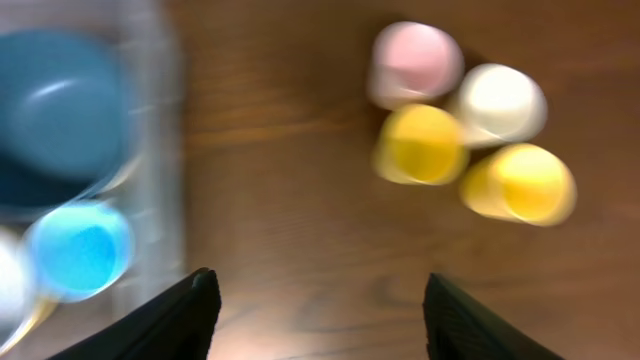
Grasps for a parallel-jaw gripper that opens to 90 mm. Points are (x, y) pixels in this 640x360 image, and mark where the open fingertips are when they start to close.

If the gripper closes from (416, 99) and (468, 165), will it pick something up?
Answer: No

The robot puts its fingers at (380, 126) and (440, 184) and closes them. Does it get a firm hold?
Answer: Yes

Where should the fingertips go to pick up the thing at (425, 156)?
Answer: [[389, 117], [437, 186]]

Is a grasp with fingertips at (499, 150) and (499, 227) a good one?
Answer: Yes

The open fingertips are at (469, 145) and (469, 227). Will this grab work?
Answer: No

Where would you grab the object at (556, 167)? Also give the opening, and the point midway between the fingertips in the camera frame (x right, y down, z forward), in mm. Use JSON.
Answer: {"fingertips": [[493, 149], [515, 229]], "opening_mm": 90, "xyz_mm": [204, 11, 351]}

